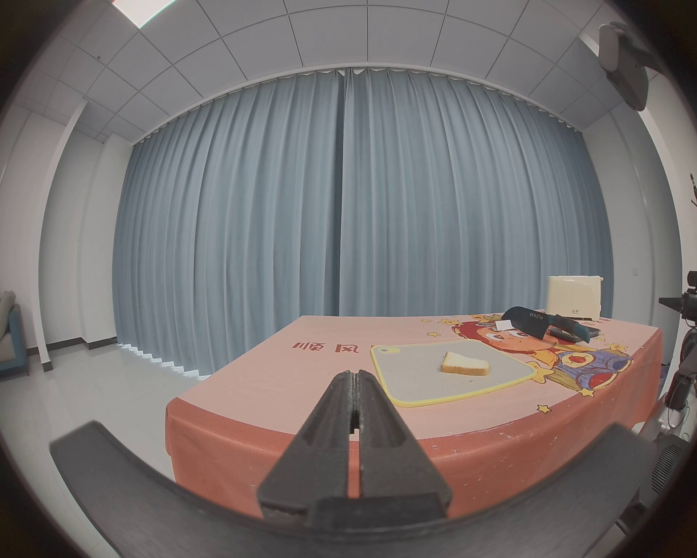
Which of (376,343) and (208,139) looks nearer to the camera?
(376,343)

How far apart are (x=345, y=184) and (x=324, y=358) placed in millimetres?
1140

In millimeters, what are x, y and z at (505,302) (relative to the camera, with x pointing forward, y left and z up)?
(1134, -1153, -171)

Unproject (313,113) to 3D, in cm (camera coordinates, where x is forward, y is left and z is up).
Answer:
(121.9, 28.0, 134.2)

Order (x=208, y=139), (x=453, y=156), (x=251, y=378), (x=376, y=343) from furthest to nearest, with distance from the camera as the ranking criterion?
(x=208, y=139), (x=453, y=156), (x=376, y=343), (x=251, y=378)

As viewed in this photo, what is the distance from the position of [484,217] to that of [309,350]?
1411mm

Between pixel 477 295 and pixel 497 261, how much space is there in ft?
0.973

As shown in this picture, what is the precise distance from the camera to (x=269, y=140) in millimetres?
1258

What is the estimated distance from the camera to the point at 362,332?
1.679ft

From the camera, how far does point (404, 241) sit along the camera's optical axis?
1.172m

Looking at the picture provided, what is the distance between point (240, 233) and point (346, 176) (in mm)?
876

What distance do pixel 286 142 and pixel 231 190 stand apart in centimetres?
56.8

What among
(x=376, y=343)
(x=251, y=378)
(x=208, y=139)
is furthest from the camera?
(x=208, y=139)

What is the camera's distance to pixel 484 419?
0.146 metres

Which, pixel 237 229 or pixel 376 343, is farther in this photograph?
pixel 237 229

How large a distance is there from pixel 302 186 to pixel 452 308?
4.301ft

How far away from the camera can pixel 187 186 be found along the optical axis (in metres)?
1.334

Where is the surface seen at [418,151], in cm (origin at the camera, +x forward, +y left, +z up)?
(116.7, -51.3, 92.9)

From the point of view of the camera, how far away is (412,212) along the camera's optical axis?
3.859 feet

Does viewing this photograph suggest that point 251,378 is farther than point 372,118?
No

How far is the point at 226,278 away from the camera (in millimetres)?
1283

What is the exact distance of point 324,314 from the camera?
1192mm

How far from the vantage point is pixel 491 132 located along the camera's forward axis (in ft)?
3.637
